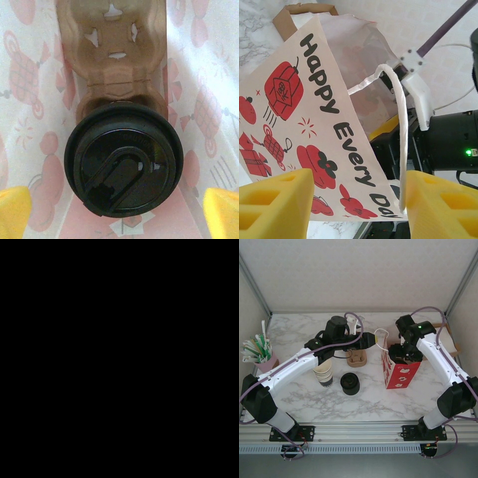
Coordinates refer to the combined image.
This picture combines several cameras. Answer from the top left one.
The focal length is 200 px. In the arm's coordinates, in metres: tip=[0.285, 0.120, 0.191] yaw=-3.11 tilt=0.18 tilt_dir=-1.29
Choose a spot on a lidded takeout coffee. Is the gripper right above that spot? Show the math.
Lidded takeout coffee: pixel (123, 172)
Going straight down, the gripper lands at: (120, 161)
Offset right in the image ≈ 0.002 m
Offset up in the image ≈ -0.008 m
Image right, in the arm's axes = (cos(yaw), sin(yaw)) = (cos(-3.11), sin(-3.11)) = (-1.000, -0.032)
Image up, in the arm's axes = (-sin(yaw), cos(yaw)) = (0.032, -1.000)
Move = offset right × image right + offset up × image up = 0.002 × (-1.000, -0.032) + (-0.008) × (0.032, -1.000) = (-0.002, 0.008) m
Target = tip + move = (0.285, 0.120) + (-0.002, 0.008) = (0.283, 0.128) m
Length of the move = √((-0.002)² + 0.008²) = 0.008 m
Lined up (within 0.02 m)? 0.008 < 0.02, so yes
